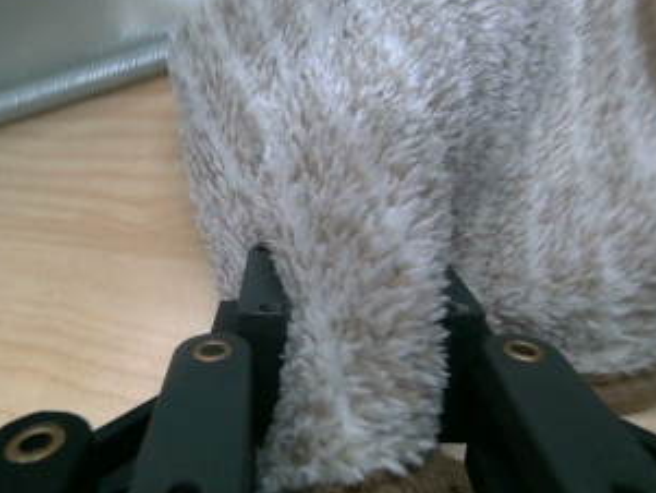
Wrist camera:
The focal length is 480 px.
how far between the spot at pixel (253, 223) and the fluffy beige-grey towel at pixel (365, 350)
I need it in mm. Number only.
38
Guess how far the fluffy beige-grey towel at pixel (365, 350) is from the lens. I need it in mm. Number only.
74
Quick one: depth of the spot at pixel (75, 68), in mm? Number only.
190
Which is the closer of the two, the spot at pixel (266, 457) or the spot at pixel (253, 223)?
spot at pixel (266, 457)
Given 200 millimeters, is the spot at pixel (630, 293) nearer the camera than that? Reply YES or NO.
YES.
How far away does the spot at pixel (234, 140) sit from the point where this was shot, in mm? Number only.
113
Depth reading at the spot at pixel (247, 103), in mm? Number only.
115
In this image, is the spot at pixel (386, 439) over 200 millimeters away from the camera? Reply YES or NO.
NO.
